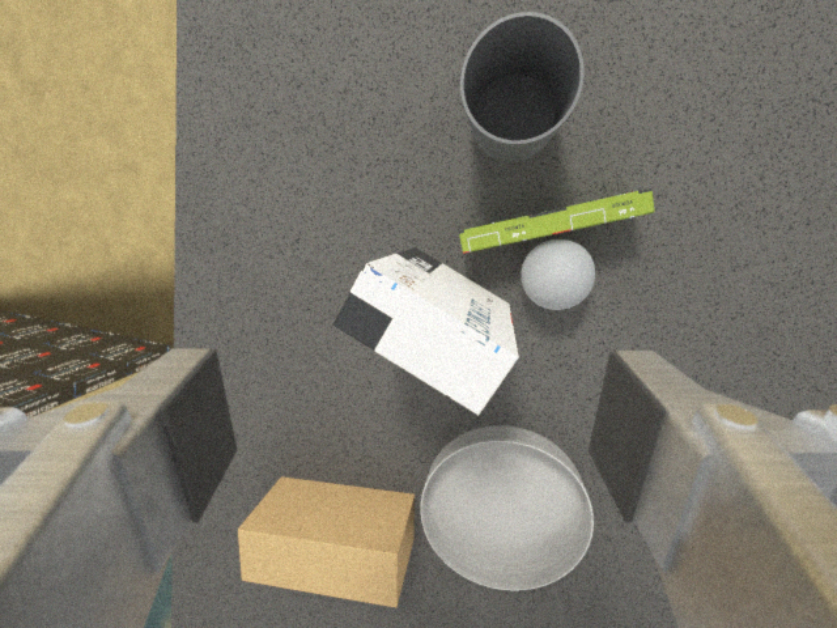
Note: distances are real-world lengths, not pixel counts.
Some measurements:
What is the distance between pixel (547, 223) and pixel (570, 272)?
31 mm
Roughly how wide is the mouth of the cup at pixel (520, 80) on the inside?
51 mm
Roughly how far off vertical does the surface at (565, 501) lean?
90 degrees
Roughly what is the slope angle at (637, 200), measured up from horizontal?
1 degree
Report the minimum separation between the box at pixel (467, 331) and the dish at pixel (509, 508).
63 mm
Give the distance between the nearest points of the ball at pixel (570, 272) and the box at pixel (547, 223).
4 mm
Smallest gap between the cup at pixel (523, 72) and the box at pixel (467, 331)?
72 mm
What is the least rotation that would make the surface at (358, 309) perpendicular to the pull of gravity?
0 degrees
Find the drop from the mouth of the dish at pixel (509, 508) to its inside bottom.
21 mm
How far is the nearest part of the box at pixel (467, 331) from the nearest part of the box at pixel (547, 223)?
17 mm
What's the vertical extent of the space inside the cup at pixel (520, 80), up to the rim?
74 mm
